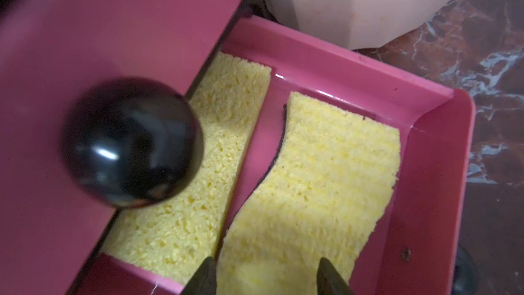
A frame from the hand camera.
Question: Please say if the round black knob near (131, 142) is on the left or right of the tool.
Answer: It's left for the round black knob near (131, 142).

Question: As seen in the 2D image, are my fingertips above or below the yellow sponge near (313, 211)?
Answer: In the 2D image, the fingertips are below the yellow sponge near (313, 211).

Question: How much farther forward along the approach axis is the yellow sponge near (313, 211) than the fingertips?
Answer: That'd be 18 mm.

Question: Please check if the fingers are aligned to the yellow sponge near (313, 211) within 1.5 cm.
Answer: Nope

